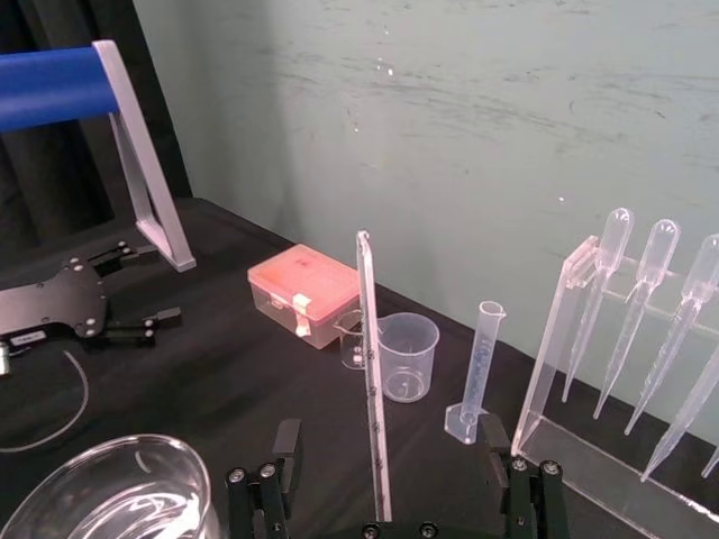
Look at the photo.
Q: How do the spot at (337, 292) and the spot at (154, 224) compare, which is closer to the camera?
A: the spot at (337, 292)
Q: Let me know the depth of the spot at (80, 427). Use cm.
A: 39.8 cm
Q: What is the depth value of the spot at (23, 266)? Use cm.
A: 62.2 cm
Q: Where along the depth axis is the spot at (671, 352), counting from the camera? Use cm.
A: 25.8 cm
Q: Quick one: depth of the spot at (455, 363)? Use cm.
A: 45.5 cm
